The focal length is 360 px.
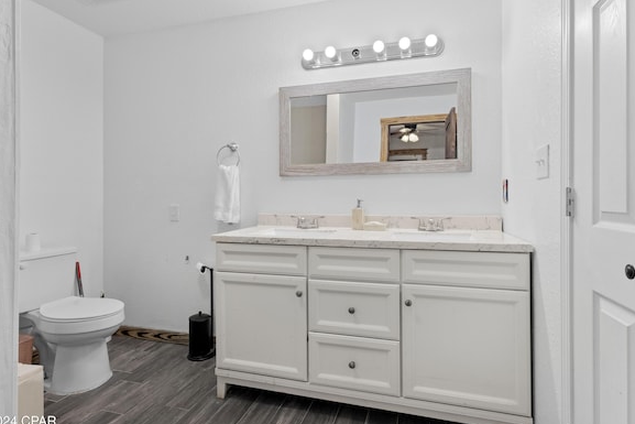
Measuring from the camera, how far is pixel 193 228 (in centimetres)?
264

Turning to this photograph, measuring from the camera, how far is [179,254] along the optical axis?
267 cm

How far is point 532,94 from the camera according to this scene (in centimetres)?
142

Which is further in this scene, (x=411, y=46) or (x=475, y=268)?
(x=411, y=46)

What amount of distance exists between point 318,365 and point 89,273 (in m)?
2.01

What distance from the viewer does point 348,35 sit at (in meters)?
2.26

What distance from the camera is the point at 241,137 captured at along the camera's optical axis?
2505mm

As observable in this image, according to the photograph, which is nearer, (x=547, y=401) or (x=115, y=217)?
(x=547, y=401)

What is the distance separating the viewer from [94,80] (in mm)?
2778

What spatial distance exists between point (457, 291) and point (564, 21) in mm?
1054

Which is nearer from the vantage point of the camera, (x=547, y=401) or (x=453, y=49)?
(x=547, y=401)

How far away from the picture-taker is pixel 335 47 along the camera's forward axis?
228 cm

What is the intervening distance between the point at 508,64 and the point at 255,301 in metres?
1.77

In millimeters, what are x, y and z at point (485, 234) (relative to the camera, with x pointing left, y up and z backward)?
(-905, -118, -1899)

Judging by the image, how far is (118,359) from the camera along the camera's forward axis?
7.82ft

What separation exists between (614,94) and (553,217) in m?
0.47

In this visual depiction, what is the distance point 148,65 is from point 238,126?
35.5 inches

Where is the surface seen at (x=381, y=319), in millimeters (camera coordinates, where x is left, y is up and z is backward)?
(-294, -494, -1643)

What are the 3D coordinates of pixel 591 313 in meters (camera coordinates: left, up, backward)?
(-0.78, -0.29, -1.00)

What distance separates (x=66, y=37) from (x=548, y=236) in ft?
10.5

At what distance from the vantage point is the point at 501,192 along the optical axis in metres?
2.01

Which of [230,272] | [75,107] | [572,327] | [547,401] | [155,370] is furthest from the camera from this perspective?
[75,107]

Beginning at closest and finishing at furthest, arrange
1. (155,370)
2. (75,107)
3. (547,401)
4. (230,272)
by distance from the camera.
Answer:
(547,401) → (230,272) → (155,370) → (75,107)
